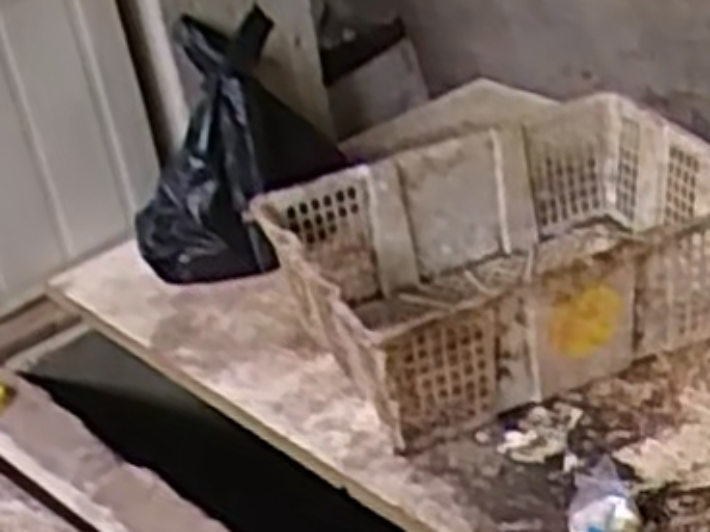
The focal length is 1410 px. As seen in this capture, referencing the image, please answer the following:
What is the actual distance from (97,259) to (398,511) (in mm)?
564

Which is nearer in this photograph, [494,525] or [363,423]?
[494,525]

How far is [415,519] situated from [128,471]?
1.053 feet

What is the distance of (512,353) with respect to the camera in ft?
4.32

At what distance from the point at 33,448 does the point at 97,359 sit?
0.16 meters

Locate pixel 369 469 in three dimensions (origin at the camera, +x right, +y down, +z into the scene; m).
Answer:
(0.014, 0.192, 1.321)

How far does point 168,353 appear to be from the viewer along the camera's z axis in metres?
1.52

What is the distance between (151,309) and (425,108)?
567mm

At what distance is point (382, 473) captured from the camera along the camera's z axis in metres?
1.31

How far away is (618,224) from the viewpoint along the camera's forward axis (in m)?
1.58

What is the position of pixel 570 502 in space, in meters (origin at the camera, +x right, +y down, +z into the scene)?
(0.187, 0.206, 1.207)

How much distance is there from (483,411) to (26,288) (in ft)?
2.09

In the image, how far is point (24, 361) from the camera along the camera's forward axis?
1.67 m

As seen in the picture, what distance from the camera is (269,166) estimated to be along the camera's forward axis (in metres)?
1.57

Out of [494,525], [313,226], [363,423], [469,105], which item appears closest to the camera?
[494,525]

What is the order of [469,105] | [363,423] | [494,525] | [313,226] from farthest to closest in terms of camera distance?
1. [469,105]
2. [313,226]
3. [363,423]
4. [494,525]

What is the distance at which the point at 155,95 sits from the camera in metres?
1.64

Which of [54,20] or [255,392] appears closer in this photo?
[255,392]

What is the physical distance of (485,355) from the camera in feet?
4.26

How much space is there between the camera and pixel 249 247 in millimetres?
1597

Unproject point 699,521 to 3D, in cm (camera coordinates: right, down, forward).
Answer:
(29.6, 22.0, 118.1)

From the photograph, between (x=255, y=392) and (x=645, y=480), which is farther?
(x=255, y=392)

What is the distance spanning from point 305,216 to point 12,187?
32.5cm
